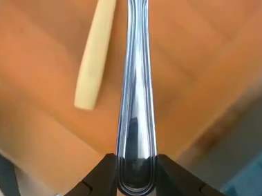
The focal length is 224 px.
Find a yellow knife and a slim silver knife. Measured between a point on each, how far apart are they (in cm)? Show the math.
Yellow knife: pixel (96, 56), depth ≈ 17.8 cm
Slim silver knife: pixel (134, 82), depth ≈ 11.1 cm
Offset in the image plane ≈ 4.2 cm
Depth offset = 17.8 − 11.1 = 6.7 cm
Total distance = √(offset in the image plane² + depth offset²) = √(4.2² + 6.7²) = 7.9 cm
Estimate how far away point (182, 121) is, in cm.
20.0
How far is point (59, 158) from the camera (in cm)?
23.2
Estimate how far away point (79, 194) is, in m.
0.065
